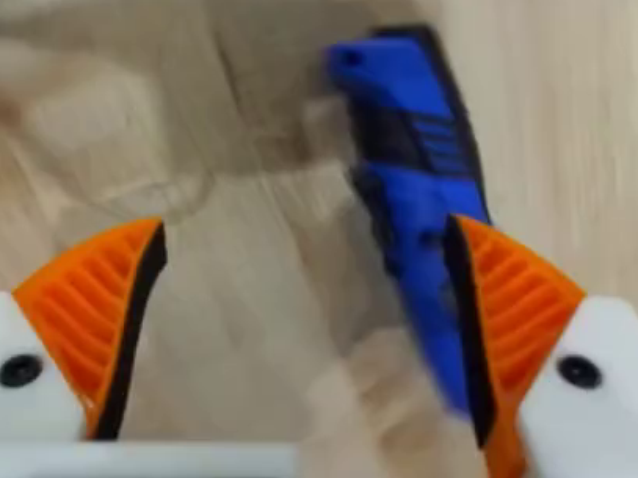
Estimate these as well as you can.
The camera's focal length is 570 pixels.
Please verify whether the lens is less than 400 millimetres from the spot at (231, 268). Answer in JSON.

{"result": true}

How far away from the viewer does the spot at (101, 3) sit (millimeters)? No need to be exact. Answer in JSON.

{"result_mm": 210}

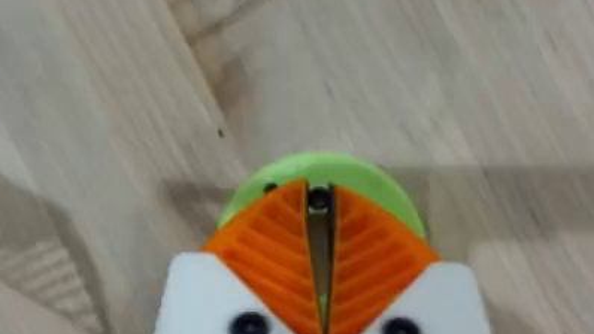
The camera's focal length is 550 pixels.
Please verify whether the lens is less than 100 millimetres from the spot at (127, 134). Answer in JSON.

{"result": false}

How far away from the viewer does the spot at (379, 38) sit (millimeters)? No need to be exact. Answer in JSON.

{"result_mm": 249}

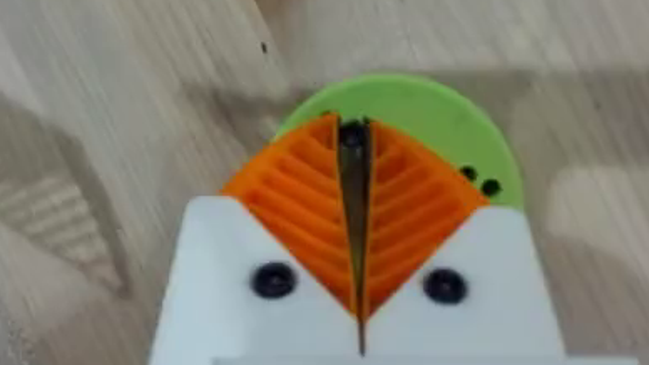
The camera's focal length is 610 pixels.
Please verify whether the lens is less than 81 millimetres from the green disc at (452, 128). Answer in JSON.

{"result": false}

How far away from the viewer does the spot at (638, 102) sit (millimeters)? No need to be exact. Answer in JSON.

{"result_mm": 206}

